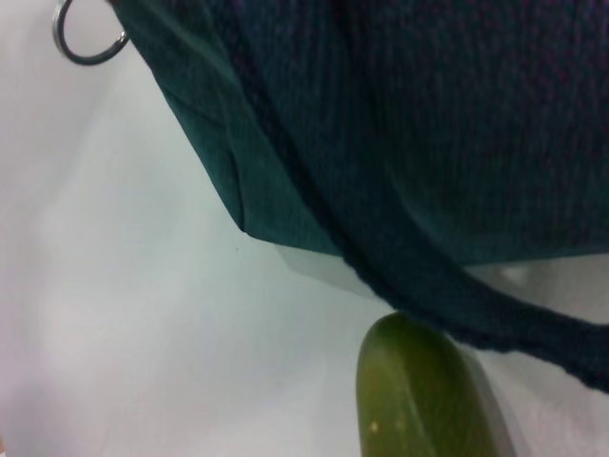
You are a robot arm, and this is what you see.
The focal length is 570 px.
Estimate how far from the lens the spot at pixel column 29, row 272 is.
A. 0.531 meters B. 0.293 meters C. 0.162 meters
B
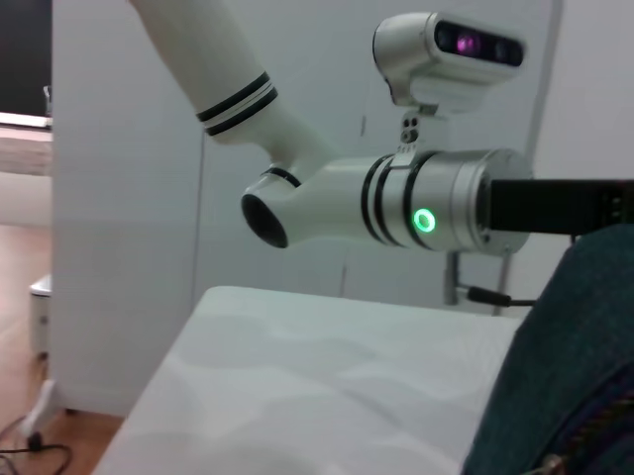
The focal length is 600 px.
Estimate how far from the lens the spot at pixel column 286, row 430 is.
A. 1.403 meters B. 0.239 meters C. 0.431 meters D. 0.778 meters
C
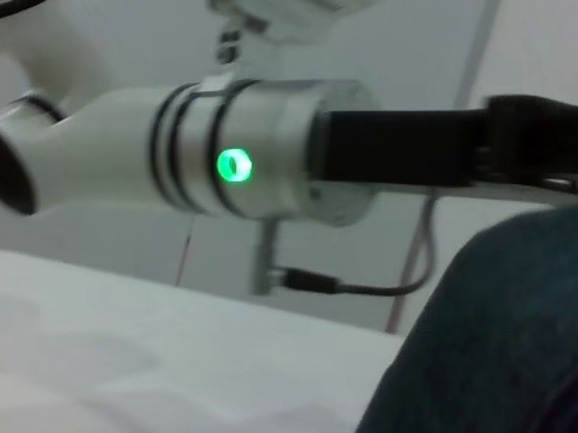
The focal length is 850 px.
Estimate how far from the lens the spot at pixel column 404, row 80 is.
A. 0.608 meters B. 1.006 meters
B
